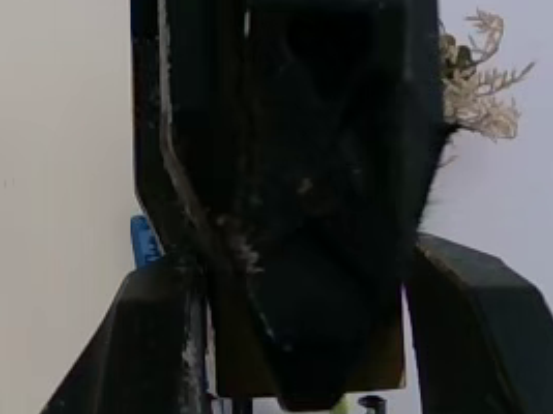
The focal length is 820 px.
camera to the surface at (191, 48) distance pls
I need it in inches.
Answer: 3.1 inches
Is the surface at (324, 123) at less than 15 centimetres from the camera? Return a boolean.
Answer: true
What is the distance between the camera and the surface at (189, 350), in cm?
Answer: 7.5 centimetres
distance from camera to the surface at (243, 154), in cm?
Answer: 7.8 centimetres
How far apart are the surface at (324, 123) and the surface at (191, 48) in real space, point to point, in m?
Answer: 0.015 metres
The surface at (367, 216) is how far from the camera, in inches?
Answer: 3.2 inches
